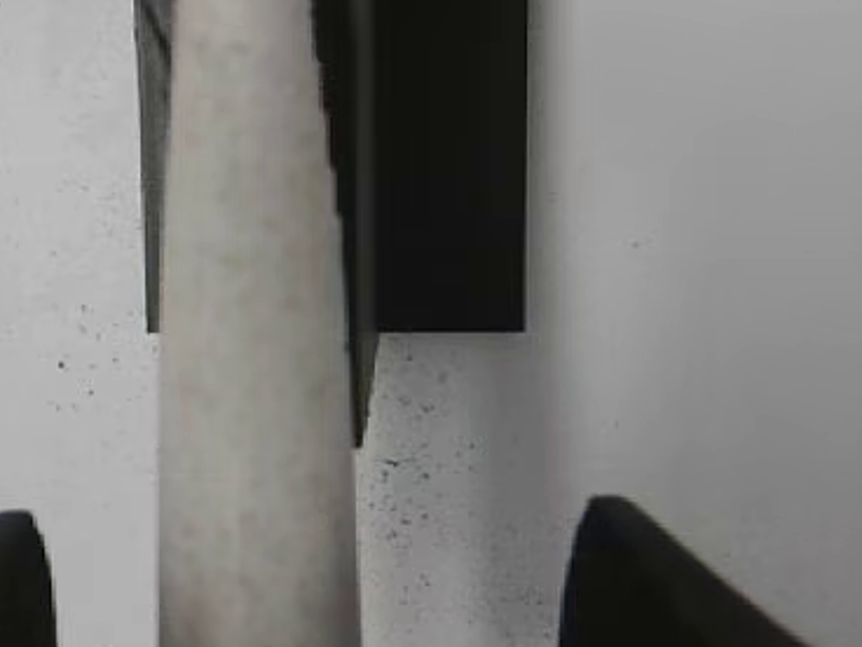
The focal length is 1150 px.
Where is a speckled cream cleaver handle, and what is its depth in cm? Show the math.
Pixel: (258, 603)
Edges: (162, 401), (347, 396)
Size in the image = √((347 − 162)² + (401 − 396)²) = 185 px
Real size ≈ 1.7 cm
Distance from the camera = focal length × real size ÷ size in the image = 1150 × 1.7 ÷ 185 = 10.6 cm
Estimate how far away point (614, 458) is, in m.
0.24
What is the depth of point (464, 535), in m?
0.25
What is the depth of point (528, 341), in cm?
24.1
